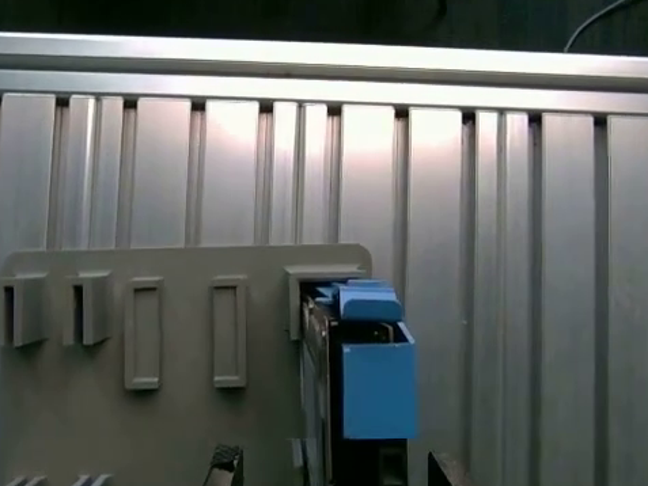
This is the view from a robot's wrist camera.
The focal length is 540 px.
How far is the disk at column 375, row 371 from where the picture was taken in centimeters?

15.0 cm

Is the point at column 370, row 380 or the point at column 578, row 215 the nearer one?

the point at column 370, row 380

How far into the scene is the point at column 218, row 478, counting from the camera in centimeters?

12.1 cm

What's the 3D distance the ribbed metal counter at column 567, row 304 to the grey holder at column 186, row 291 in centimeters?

21.9 cm

